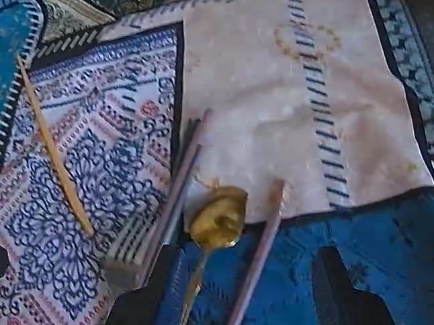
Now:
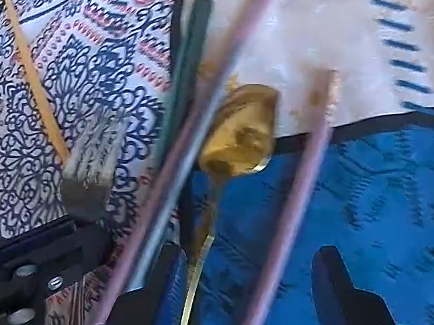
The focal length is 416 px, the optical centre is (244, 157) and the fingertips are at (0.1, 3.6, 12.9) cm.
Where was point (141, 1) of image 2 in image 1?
[147, 111]
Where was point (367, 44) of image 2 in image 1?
[309, 163]
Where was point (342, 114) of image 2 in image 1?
[289, 211]
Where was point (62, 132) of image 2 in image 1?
[82, 206]
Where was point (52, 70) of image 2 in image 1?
[72, 155]
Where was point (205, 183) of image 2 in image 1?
[196, 251]
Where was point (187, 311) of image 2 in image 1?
out of view
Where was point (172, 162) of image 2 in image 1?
[173, 236]
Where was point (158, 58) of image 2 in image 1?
[162, 159]
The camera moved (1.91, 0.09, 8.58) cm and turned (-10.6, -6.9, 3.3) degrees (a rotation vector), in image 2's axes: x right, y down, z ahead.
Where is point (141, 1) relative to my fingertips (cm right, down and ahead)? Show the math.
Match in image 1: (147, 111)
Lens distortion: too large to triangulate
Depth ≈ 22.6 cm
Right of the camera ≈ -6.0 cm
Down from the camera ≈ -9.1 cm
Offset = (right, down, depth) - fingertips = (-6.0, -9.1, 22.6) - (0.1, 3.6, 12.9) = (-6.1, -12.7, 9.7) cm
Between the fingers? no
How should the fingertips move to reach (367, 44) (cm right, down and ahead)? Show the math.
Match in image 1: (309, 163)
Lens distortion: too large to triangulate
Depth ≈ 17.0 cm
Right of the camera ≈ 5.3 cm
Down from the camera ≈ -4.9 cm
Offset = (right, down, depth) - fingertips = (5.3, -4.9, 17.0) - (0.1, 3.6, 12.9) = (5.2, -8.5, 4.1) cm
Between the fingers? no
